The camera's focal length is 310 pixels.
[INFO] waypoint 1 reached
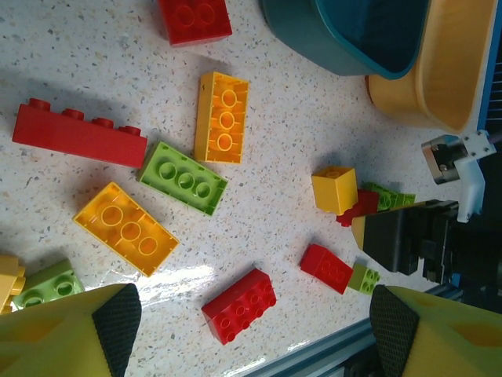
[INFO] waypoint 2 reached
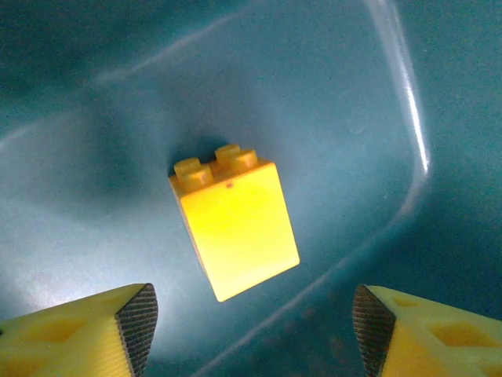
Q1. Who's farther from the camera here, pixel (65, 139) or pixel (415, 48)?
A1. pixel (415, 48)

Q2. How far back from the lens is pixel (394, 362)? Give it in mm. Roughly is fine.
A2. 71 millimetres

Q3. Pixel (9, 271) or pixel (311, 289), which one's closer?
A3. pixel (9, 271)

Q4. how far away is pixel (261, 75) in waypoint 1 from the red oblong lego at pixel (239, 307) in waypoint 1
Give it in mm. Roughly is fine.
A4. 199 millimetres

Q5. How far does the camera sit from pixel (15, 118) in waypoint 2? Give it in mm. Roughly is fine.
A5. 95 millimetres

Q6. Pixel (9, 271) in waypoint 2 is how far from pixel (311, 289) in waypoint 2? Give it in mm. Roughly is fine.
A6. 133 millimetres

